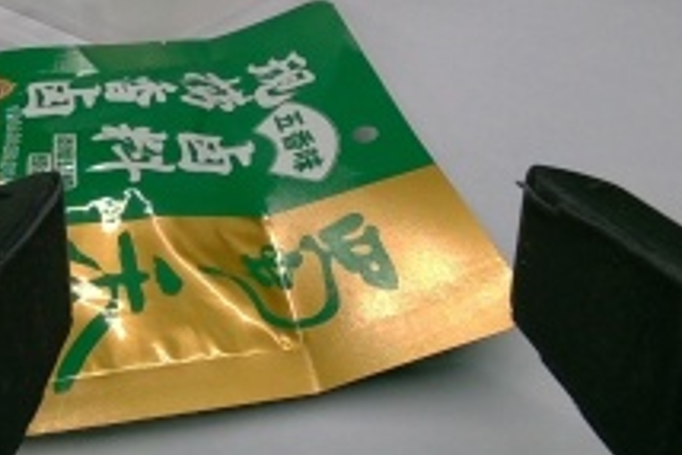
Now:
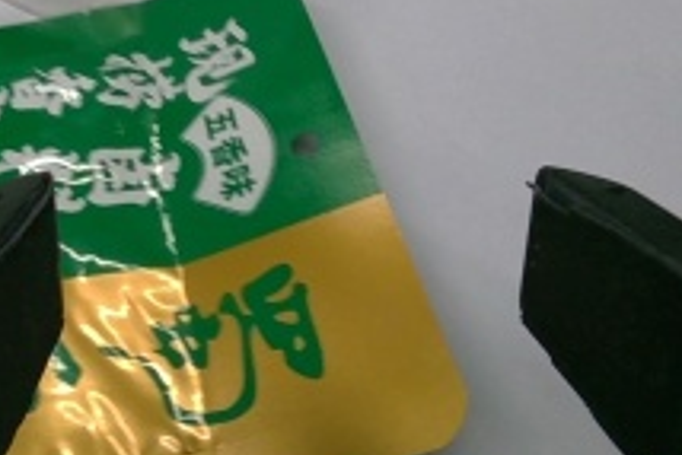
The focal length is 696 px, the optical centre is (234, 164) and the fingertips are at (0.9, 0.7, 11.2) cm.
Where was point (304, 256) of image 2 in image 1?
[372, 207]
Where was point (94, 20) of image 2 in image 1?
[170, 48]
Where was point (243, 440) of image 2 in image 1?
[329, 337]
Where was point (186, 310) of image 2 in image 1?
[270, 247]
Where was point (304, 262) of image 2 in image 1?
[373, 211]
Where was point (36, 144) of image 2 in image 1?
[131, 124]
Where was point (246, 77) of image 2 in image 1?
[309, 90]
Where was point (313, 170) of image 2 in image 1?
[374, 151]
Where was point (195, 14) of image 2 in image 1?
[261, 48]
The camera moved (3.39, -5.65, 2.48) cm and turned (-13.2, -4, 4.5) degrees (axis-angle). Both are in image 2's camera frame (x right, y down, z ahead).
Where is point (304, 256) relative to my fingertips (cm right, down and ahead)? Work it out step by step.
Same point in image 1: (372, 207)
Lens distortion: small
With the camera's turn undone = (372, 207) rotated by (13.2, 4, -4.5) degrees = (422, 32)
Parallax in y = 32 − 256 = -224 px
Pixels from centre = 32 − 164 = -132 px
Depth = (focal length × move down − pixels from centre × move ahead) / parallax = (696 × (-5.65) − (-132) × 2.48) / (-224) = (-3932.4 − (-327.36)) / (-224) = -3605.04 / (-224) = 16.1 cm
Right of the camera = (x − centre x) × depth / focal length = (304 − 234) × 16.1 / 696 = 1.6 cm
Down from the camera = (y − centre y) × depth / focal length = (256 − 164) × 16.1 / 696 = 2.1 cm
Offset = (right, down, depth) − fingertips = (1.6, 2.1, 16.1) − (0.9, 0.7, 11.2) = (0.7, 1.4, 4.9) cm
Between the fingers? no
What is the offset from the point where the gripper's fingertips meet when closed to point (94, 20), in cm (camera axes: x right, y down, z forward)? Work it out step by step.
Same point in image 1: (170, 48)
Lens distortion: small
With the camera's turn undone = (170, 48) rotated by (13.2, 4, -4.5) degrees = (200, -122)
Parallax in y = -122 − 20 = -142 px
Pixels from centre = -122 − 164 = -286 px
Depth = (focal length × move down − pixels from centre × move ahead) / parallax = (696 × (-5.65) − (-286) × 2.48) / (-142) = (-3932.4 − (-709.28)) / (-142) = -3223.12 / (-142) = 22.7 cm
Right of the camera = (x − centre x) × depth / focal length = (94 − 234) × 22.7 / 696 = -4.6 cm
Down from the camera = (y − centre y) × depth / focal length = (20 − 164) × 22.7 / 696 = -4.7 cm
Offset = (right, down, depth) − fingertips = (-4.6, -4.7, 22.7) − (0.9, 0.7, 11.2) = (-5.5, -5.4, 11.5) cm
Between the fingers? no
